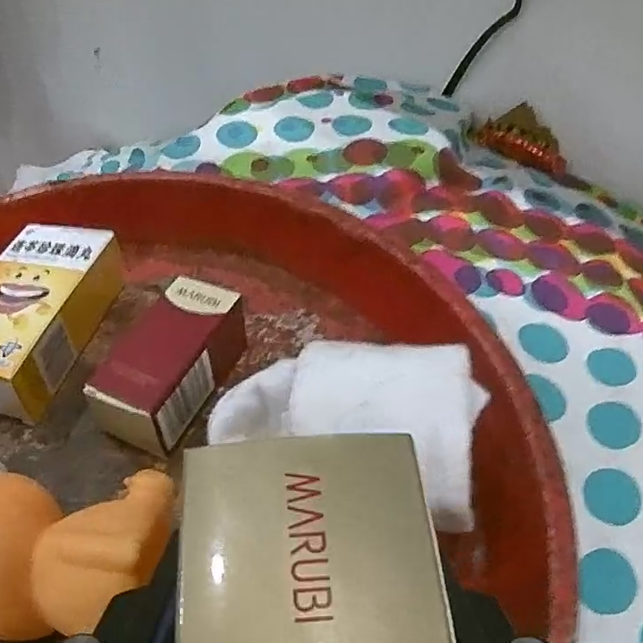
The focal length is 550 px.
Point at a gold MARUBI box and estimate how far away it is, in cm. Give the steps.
Location: (308, 562)
Edges: (178, 566), (440, 552)
Size in the image = √((440 - 178)² + (566 - 552)²) = 262 px
Real size ≈ 4.2 cm
Distance = focal length · real size / size in the image = 550 · 4.2 / 262 = 8.8 cm
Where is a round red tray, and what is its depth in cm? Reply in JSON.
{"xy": [545, 495], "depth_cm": 13.9}
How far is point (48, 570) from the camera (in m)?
0.118
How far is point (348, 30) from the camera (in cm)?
36.7
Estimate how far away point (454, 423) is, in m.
0.139
